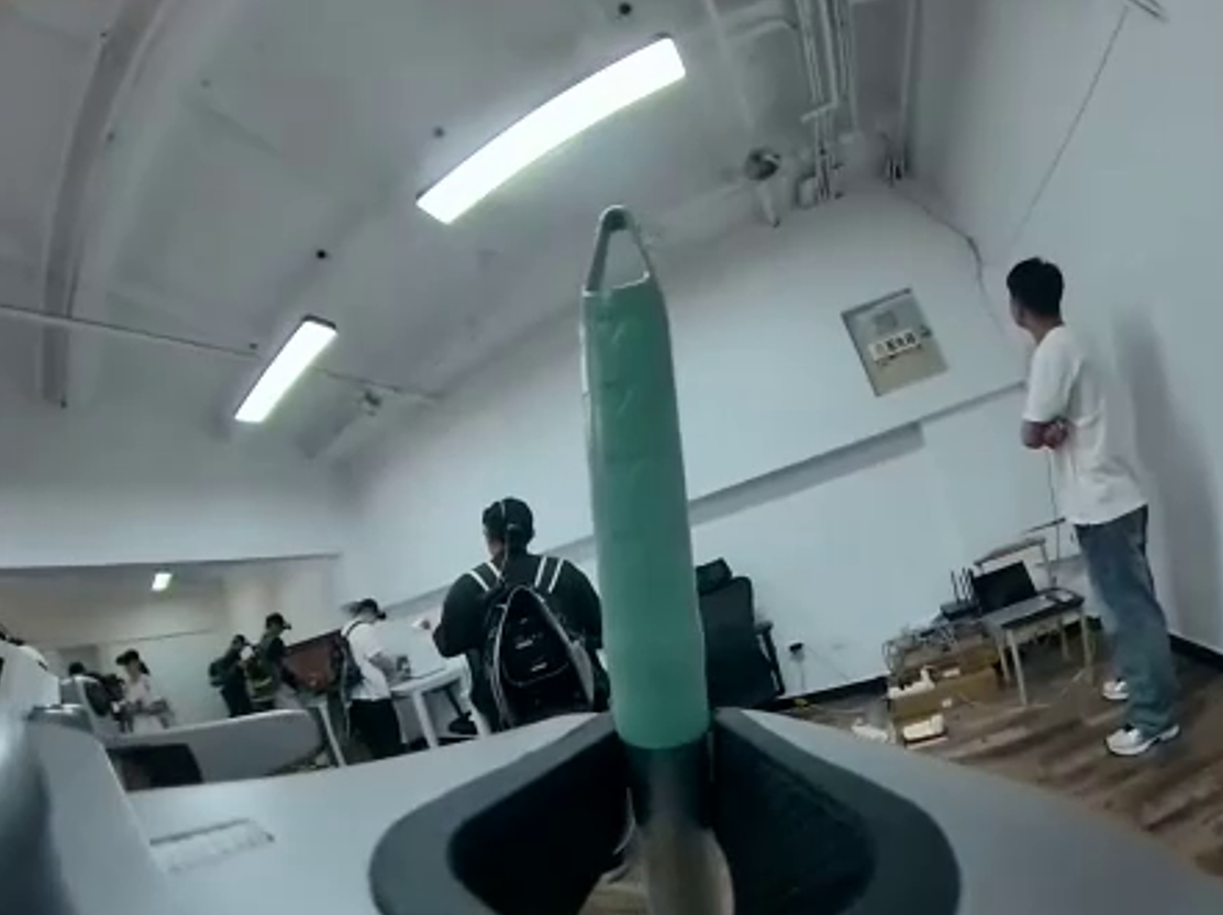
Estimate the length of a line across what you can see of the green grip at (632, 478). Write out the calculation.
Physical size: about 2.1 cm
Edge pixels: (591, 483), (682, 474)
Size in pixels = sqrt((682 - 591)^2 + (483 - 474)^2) = 91 px
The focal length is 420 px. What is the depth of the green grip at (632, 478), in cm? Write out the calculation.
Depth = focal length * physical size / size in pixels = 420 * 2.1 / 91 = 9.7 cm
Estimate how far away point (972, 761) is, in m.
1.311
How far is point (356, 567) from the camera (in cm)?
386.8
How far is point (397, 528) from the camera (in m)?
3.608
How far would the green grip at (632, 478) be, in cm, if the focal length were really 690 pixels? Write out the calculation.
Depth = focal length * physical size / size in pixels = 690 * 2.1 / 91 = 15.9 cm
